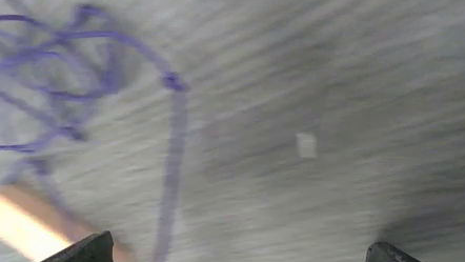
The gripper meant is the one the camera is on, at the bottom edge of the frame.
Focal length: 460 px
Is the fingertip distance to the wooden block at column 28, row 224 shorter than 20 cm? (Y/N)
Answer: Y.
